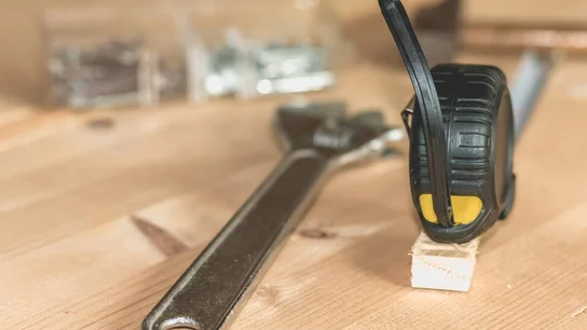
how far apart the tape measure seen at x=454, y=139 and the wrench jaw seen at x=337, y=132 5.2 inches
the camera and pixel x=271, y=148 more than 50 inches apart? Nope
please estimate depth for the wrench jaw 23.4 inches
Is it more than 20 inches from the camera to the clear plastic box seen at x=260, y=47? Yep
